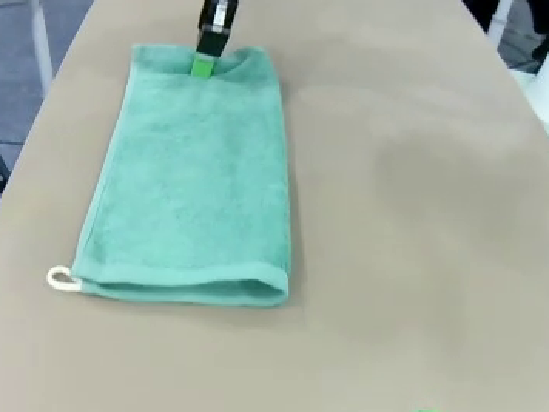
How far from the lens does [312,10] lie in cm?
79.9

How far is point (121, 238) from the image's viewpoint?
45.4 centimetres

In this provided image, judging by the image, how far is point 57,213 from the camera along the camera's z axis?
0.472 meters

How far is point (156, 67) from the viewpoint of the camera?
63.2 centimetres

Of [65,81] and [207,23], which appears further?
[65,81]

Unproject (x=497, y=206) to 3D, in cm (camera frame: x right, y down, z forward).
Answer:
(22.4, -0.4, 53.4)

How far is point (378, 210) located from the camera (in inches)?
20.07

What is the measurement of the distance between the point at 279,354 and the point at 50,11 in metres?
2.675

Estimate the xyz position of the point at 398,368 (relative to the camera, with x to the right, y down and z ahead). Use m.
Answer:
(0.093, 0.118, 0.394)

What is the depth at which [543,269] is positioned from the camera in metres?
0.481

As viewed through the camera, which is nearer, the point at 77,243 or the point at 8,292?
the point at 8,292

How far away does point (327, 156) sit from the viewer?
21.92 inches

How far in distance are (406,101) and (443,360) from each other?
346 millimetres

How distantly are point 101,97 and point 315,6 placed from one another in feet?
1.226

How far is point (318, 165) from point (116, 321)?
25.1 centimetres

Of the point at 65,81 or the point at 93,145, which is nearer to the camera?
the point at 93,145

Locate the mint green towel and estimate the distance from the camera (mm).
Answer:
[195,176], 511 mm

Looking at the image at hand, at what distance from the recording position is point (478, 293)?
0.452 m
